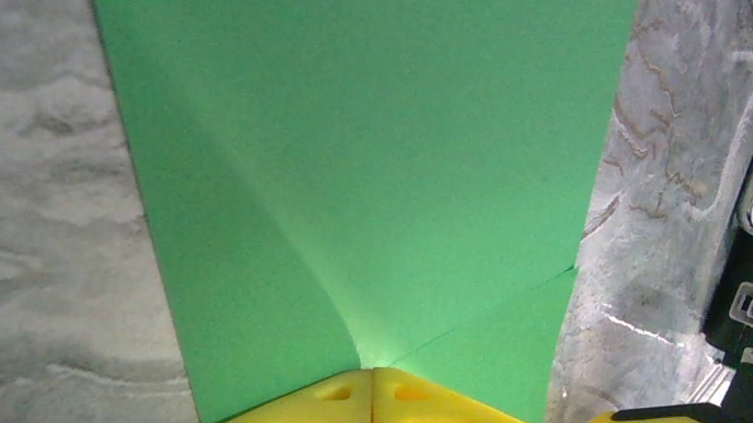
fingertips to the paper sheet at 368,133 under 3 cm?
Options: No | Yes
No
